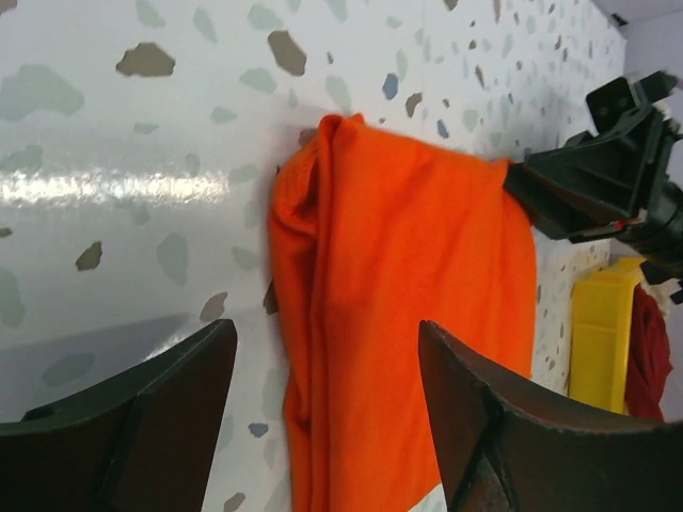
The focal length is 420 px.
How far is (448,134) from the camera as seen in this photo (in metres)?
0.274

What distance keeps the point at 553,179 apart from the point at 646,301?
12.76 inches

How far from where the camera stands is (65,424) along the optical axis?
0.202ft

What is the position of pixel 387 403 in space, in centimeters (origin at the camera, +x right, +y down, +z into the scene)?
(1.9, 7.0, 20.2)

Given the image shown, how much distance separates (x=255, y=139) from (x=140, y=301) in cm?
7.7

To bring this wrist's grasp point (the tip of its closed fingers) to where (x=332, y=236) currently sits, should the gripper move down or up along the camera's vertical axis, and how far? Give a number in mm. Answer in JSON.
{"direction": "up", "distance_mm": 34}

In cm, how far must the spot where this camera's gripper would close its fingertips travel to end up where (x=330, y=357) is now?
3.6

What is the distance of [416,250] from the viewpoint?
21.5cm

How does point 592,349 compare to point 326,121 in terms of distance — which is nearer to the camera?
point 326,121

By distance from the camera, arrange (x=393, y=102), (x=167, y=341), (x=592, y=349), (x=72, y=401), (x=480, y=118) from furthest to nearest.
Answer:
(x=592, y=349) → (x=480, y=118) → (x=393, y=102) → (x=167, y=341) → (x=72, y=401)

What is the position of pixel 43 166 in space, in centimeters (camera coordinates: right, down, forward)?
(-8.9, -2.7, 12.0)

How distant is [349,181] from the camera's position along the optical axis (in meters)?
0.174

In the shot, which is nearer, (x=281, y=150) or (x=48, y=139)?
(x=48, y=139)

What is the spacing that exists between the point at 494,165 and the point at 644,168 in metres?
0.115

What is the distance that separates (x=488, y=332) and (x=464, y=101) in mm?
160

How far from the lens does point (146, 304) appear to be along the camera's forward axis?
145mm

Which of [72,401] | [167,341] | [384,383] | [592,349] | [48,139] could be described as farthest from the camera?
[592,349]

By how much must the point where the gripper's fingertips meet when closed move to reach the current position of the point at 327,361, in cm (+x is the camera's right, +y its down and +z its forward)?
(-0.1, 2.0, 3.3)

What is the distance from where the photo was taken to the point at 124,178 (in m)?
0.136

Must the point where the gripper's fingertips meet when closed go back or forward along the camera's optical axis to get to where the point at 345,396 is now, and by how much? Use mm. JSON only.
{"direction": "forward", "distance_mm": 36}

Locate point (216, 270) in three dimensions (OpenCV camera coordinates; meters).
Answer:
(-0.052, 0.004, 0.163)

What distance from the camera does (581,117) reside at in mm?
470

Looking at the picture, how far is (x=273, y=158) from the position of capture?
177mm

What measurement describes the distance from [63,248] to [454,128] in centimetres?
23.5

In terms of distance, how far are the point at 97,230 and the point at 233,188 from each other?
0.169 feet

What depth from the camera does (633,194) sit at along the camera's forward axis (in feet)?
0.944
